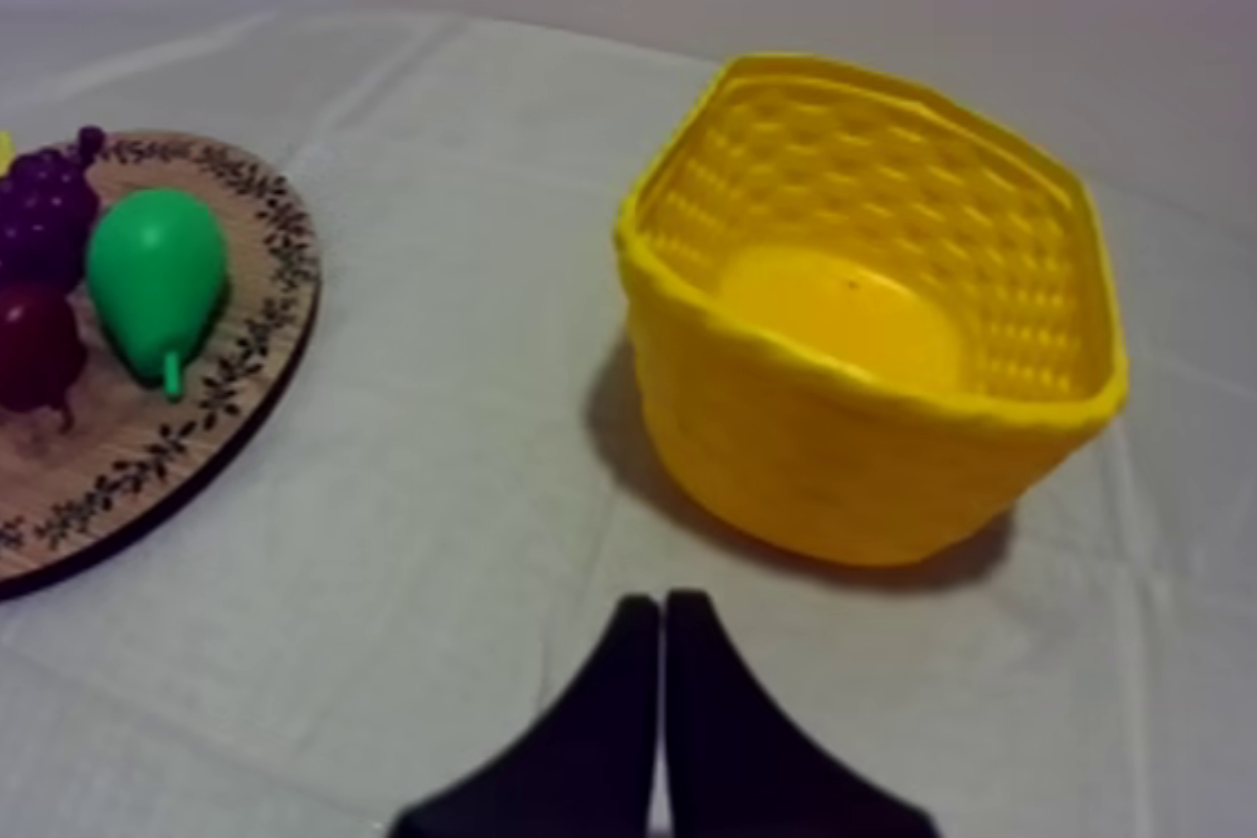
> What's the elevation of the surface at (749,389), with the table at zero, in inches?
It's 3.4 inches up.
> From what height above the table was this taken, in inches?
It's 10.4 inches up.
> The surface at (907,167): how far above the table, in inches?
Its height is 2.6 inches.
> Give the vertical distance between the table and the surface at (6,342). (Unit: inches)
Its height is 1.4 inches.
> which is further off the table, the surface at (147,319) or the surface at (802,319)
It's the surface at (147,319).
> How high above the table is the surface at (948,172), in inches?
Its height is 2.8 inches.
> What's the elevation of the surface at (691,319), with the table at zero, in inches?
Its height is 3.9 inches.
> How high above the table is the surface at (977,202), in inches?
It's 2.5 inches up.
